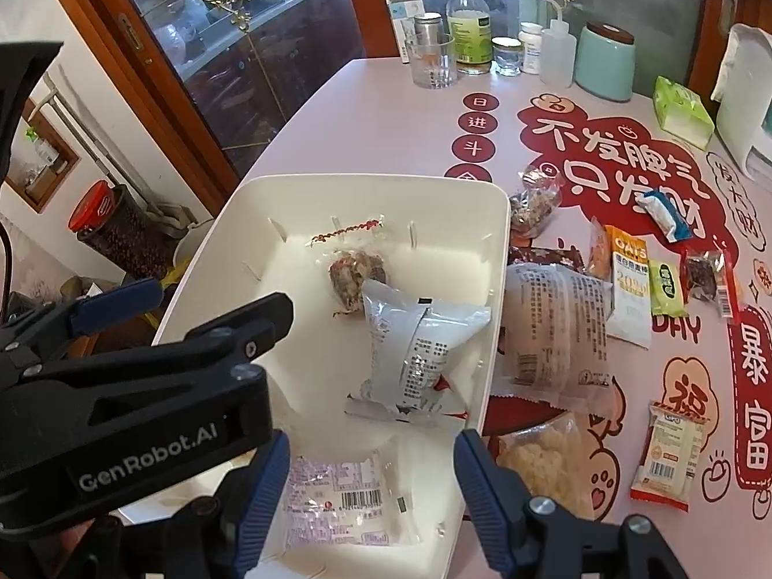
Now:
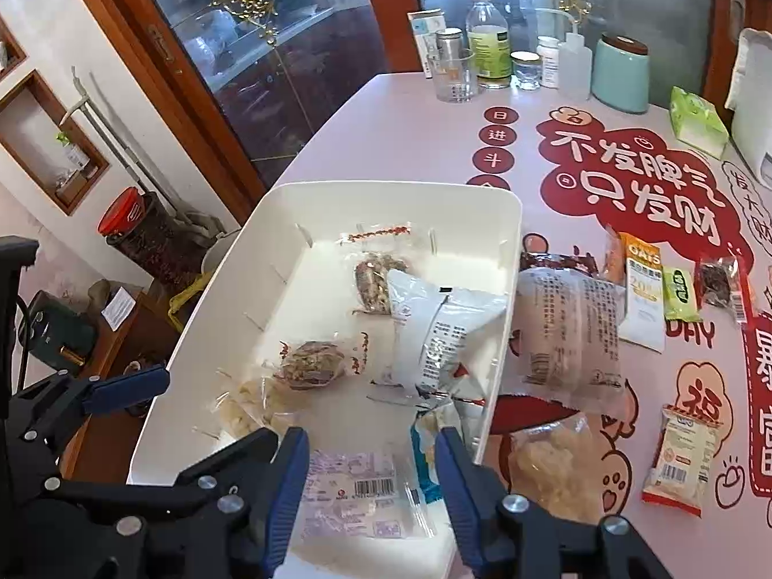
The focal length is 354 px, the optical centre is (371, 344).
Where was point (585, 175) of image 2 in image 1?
[568, 164]
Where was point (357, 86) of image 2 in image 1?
[332, 72]
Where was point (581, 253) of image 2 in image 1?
[566, 246]
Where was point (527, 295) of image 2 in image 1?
[513, 293]
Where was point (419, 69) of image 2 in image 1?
[396, 54]
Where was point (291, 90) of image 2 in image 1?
[263, 76]
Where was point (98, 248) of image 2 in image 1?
[69, 245]
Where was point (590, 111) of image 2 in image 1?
[573, 98]
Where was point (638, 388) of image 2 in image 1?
[626, 385]
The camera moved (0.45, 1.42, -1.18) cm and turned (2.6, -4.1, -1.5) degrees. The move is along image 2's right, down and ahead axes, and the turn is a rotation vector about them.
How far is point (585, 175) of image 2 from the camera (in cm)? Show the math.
In image 1: (568, 164)
Lens distortion: too large to triangulate
Estimated depth ~ 35.0 cm
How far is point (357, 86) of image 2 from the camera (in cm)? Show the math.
In image 1: (332, 72)
Lens distortion: too large to triangulate
Estimated depth ~ 71.7 cm
